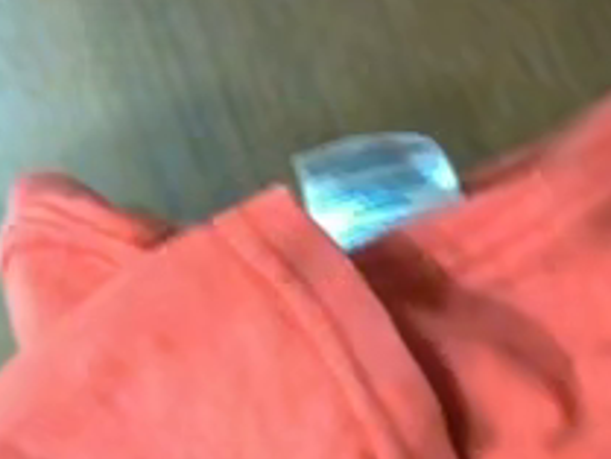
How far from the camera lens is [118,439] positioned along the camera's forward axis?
7.14 inches

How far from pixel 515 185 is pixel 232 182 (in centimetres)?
7.0

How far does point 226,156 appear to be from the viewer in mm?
221

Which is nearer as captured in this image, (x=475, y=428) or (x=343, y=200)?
(x=475, y=428)

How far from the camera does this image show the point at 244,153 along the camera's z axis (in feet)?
0.722

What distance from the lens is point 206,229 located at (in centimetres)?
17.6

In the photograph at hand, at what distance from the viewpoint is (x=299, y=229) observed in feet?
0.567

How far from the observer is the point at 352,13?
0.727ft

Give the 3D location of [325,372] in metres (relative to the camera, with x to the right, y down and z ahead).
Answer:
(0.004, 0.026, 0.170)

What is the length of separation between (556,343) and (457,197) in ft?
0.120

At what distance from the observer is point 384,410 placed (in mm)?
166

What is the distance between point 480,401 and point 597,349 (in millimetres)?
24

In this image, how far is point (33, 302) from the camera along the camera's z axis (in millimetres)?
195

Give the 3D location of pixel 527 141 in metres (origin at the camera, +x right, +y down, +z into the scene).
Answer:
(0.049, -0.019, 0.205)

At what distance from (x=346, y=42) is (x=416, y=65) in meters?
0.017

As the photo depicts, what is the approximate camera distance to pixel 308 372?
171 millimetres

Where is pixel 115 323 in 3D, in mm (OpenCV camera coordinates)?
(-34, 17, 179)

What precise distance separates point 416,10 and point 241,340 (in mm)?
91
